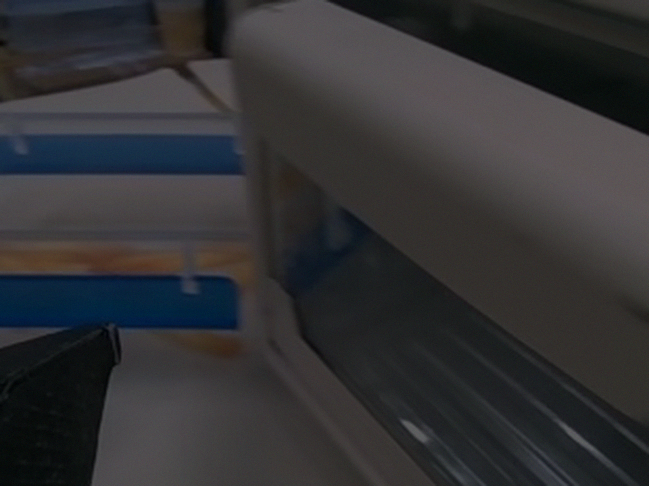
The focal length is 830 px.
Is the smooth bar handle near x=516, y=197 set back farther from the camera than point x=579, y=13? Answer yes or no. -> No
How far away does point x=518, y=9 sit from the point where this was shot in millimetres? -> Depth: 161 mm.
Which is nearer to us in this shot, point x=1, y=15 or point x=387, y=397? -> Point x=387, y=397, I think.
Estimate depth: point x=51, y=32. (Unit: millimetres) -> 1029 mm, roughly.
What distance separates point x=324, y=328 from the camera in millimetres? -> 292 mm or so.
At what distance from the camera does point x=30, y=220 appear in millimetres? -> The depth is 445 mm.
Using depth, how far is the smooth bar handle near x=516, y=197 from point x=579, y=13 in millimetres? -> The distance is about 50 mm.
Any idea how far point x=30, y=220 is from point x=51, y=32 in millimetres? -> Roughly 655 mm.
